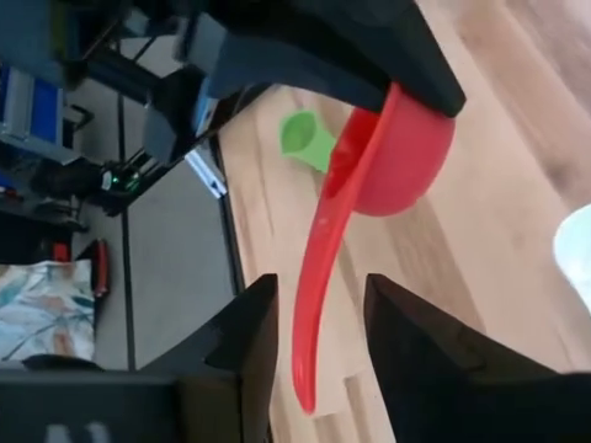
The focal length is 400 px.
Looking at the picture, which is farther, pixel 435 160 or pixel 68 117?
pixel 68 117

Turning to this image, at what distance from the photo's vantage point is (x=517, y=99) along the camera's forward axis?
322mm

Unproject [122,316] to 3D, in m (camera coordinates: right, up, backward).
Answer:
(-0.903, -0.498, -2.038)

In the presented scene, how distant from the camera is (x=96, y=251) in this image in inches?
87.36

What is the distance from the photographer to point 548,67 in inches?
12.34

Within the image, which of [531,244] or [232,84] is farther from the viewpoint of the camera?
[531,244]

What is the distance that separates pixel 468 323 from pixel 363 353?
93 mm

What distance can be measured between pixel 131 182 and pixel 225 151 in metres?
0.205

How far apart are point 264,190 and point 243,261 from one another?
0.288 ft

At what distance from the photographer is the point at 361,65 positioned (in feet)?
0.386

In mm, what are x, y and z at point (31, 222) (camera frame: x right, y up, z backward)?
(-1539, -4, -2253)

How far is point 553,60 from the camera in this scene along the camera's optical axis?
1.026 feet

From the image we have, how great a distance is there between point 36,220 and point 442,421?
270.8 centimetres

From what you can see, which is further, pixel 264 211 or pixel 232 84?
pixel 264 211

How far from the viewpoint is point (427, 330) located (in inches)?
2.88

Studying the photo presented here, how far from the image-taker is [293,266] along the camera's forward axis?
1.379 feet

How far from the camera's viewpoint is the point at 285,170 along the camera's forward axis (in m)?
0.460
